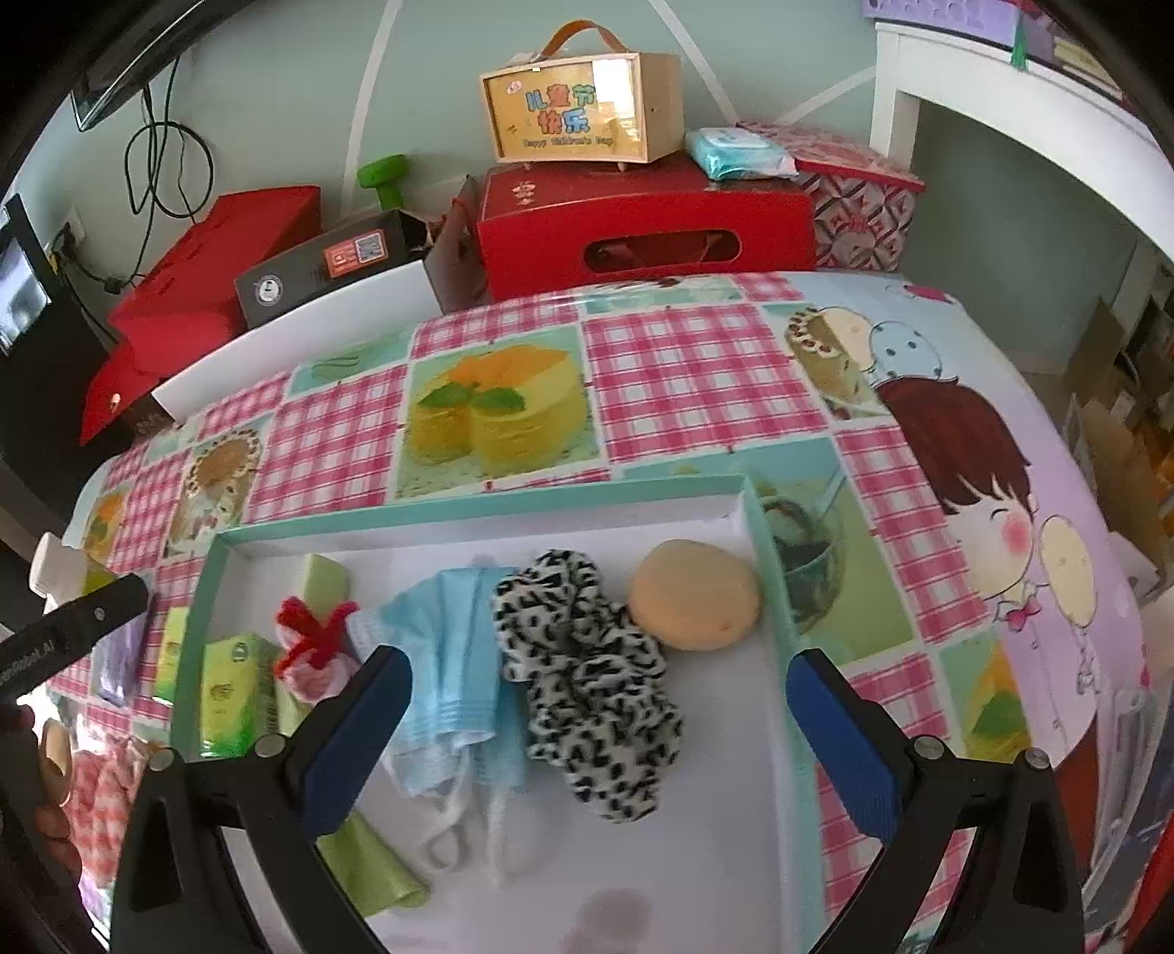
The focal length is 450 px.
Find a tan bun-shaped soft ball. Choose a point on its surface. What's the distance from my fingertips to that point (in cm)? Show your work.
Where the fingertips would meet: at (598, 641), depth ≈ 12.9 cm
Tan bun-shaped soft ball: at (695, 597), depth ≈ 15.3 cm
Ahead = object depth - fingertip depth = 15.3 - 12.9 = 2.4 cm
Right of the fingertips ≈ 3.4 cm
Down from the fingertips ≈ -0.9 cm
Total distance = √(ahead² + right² + down²) = √(2.4² + 3.4² + (-0.9)²) = 4.3 cm
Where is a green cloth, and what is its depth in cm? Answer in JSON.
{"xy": [381, 875], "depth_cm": 11.8}
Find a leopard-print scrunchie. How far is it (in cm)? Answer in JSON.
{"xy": [605, 723], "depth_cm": 11.6}
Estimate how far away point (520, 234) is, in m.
0.335
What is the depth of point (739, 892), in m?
0.114
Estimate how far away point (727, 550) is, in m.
0.184
